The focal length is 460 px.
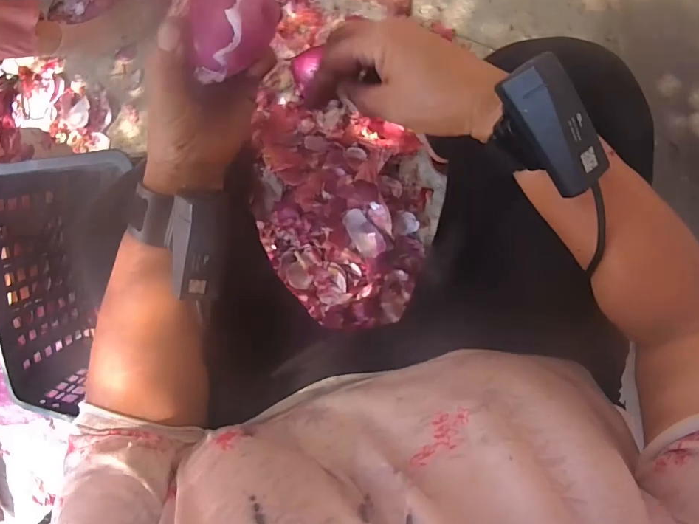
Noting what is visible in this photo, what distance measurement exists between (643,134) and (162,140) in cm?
33.9

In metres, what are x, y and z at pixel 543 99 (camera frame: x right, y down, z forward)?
(0.093, -0.075, 0.191)

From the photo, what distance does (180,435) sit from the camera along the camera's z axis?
301mm

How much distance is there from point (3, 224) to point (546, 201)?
849 mm

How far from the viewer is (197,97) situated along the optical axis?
0.25 m

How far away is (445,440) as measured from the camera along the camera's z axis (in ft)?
0.74

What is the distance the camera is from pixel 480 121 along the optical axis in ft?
0.80

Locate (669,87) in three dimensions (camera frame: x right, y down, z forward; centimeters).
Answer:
(50.3, -26.0, 53.5)

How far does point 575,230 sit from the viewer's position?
0.26 metres

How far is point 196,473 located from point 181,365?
8.1 cm

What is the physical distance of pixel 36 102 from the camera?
2.549ft

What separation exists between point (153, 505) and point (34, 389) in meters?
0.66

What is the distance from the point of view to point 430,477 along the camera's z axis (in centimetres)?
21.2

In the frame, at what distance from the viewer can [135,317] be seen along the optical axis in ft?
0.92

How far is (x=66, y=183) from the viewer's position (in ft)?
2.72

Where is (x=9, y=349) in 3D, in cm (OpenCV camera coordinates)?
(-62.8, 17.2, 65.9)

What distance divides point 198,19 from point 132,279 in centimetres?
17.4
